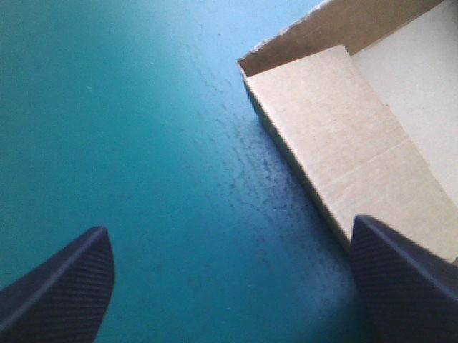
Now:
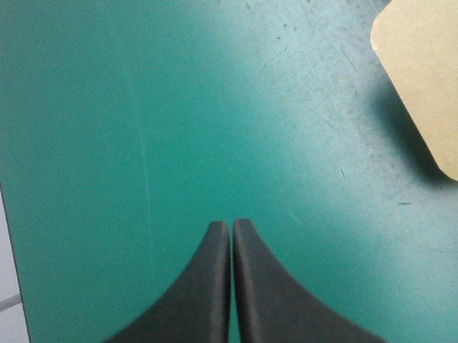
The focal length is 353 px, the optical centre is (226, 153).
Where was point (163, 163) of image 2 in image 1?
out of view
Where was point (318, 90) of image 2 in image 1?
out of view
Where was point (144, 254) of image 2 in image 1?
out of view
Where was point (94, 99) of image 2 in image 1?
out of view
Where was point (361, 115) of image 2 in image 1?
out of view
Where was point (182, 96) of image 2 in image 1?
out of view
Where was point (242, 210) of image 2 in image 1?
out of view
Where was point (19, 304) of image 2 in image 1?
out of view
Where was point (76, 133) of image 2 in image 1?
out of view
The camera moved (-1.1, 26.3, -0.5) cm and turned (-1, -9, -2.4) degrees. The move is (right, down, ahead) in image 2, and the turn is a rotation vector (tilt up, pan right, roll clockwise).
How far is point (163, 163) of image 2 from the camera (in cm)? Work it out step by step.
In image 1: out of view, so can't triangulate
Estimated depth ≈ 35.4 cm
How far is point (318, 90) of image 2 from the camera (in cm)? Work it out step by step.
In image 1: out of view, so can't triangulate
Estimated depth ≈ 31.3 cm
